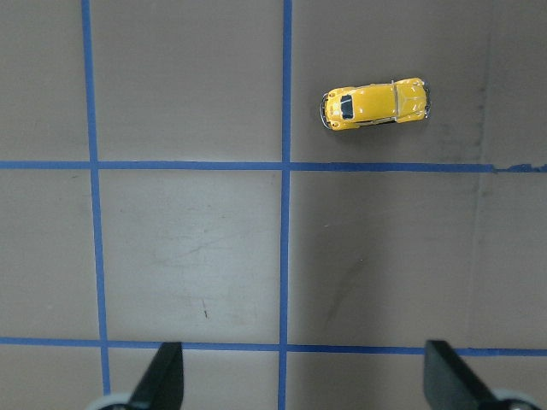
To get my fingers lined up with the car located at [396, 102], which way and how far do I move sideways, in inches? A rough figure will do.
right: 5in

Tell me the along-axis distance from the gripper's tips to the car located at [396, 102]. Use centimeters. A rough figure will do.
28cm

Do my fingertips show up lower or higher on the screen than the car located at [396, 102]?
lower

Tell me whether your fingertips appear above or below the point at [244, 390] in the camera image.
above

